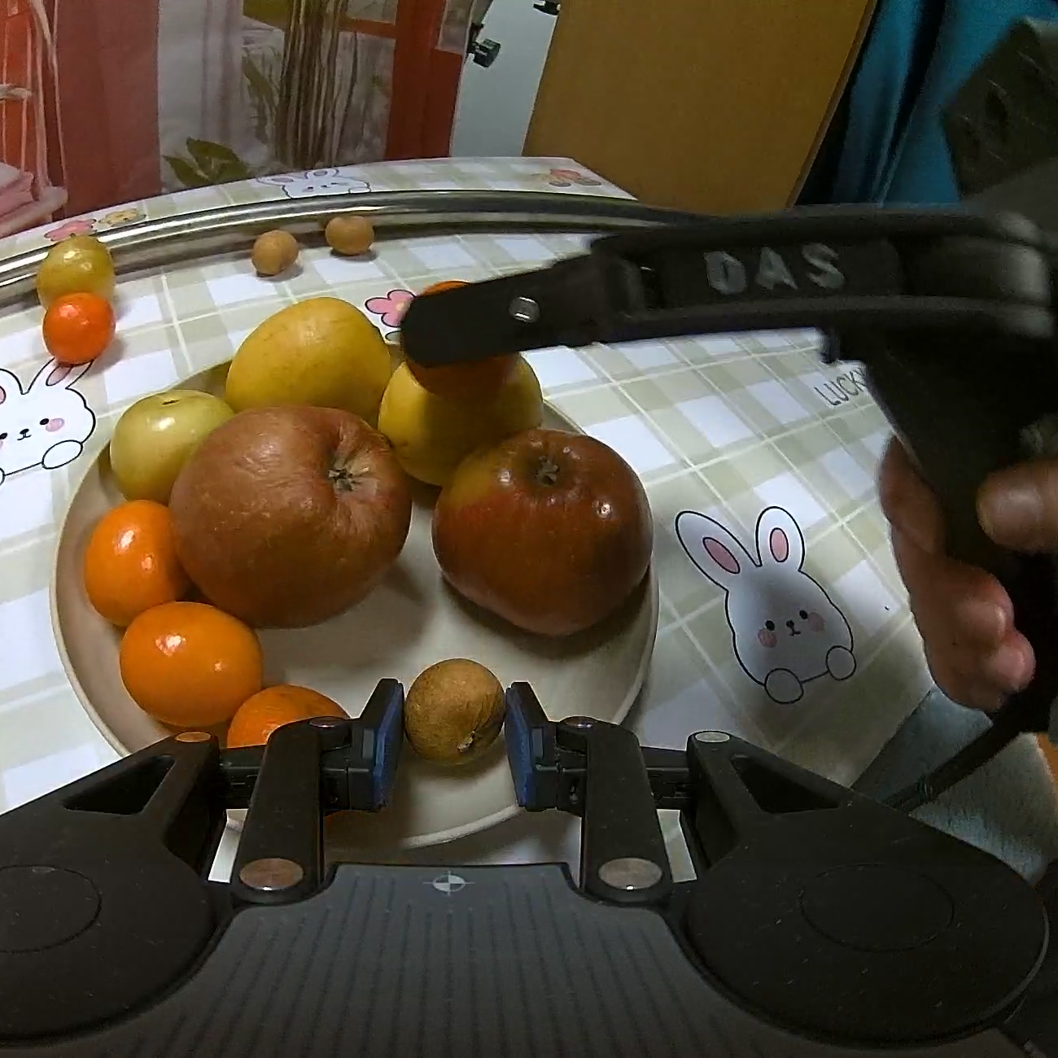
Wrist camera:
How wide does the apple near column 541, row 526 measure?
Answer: 61 mm
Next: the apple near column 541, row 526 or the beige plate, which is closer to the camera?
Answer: The apple
